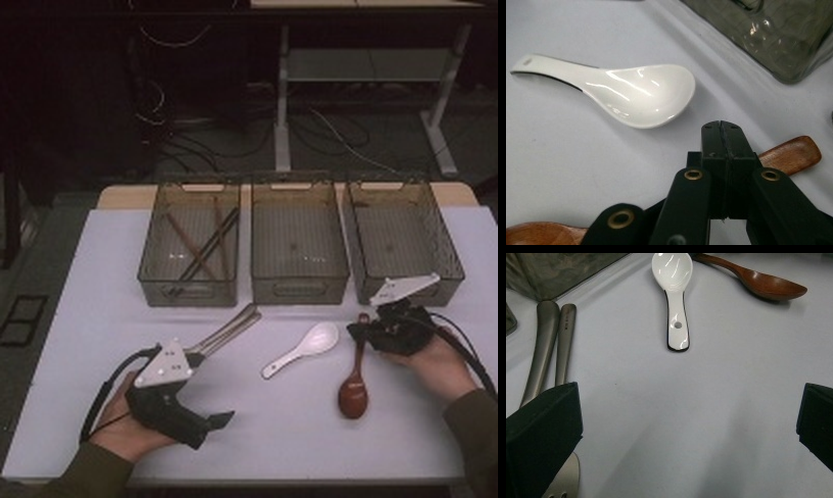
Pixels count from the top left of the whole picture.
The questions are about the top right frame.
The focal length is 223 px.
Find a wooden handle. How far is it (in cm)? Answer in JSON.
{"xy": [792, 153], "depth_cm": 11.0}
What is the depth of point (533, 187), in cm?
11.6
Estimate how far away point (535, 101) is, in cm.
14.1
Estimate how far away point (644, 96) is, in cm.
12.1
